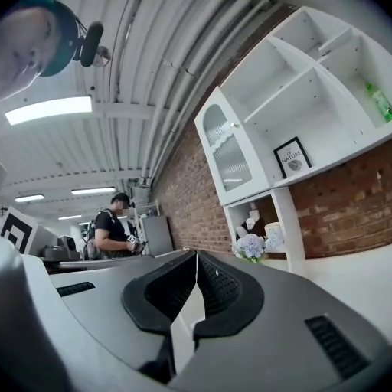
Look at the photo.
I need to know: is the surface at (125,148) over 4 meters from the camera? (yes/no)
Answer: no
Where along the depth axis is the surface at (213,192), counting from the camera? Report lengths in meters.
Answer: 1.168
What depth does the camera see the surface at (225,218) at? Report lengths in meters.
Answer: 1.058
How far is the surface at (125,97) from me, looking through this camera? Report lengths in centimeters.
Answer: 111.1
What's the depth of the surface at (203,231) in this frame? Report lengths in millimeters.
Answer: 1406
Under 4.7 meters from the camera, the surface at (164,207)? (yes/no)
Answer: yes
